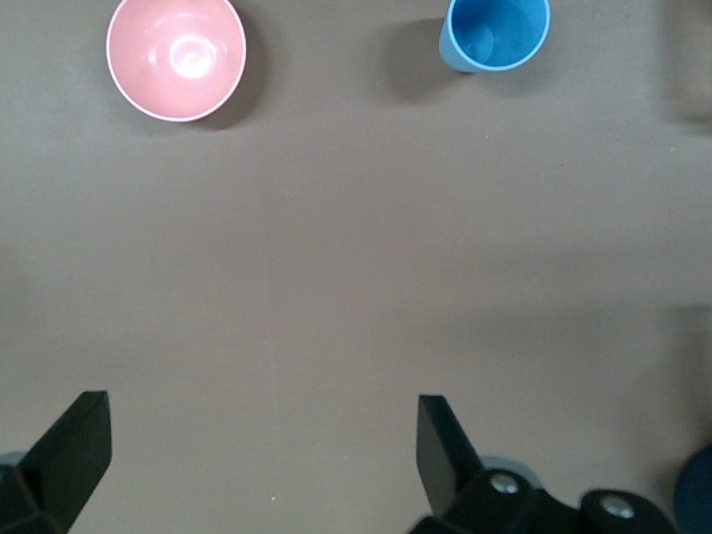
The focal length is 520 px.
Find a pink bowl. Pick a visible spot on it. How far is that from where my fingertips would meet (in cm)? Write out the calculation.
Where the fingertips would meet: at (268, 406), depth ≈ 16.4 cm
Pink bowl: at (174, 31), depth ≈ 54.1 cm
Ahead = object depth - fingertip depth = 54.1 - 16.4 = 37.7 cm
Right of the fingertips ≈ -12.3 cm
Down from the fingertips ≈ -25.1 cm
Straight-line distance = sqrt(ahead^2 + right^2 + down^2) = sqrt(37.7^2 + (-12.3)^2 + (-25.1)^2) = 46.9 cm
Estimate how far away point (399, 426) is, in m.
0.587
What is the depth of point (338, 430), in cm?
59.3
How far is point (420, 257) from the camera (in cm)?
56.3
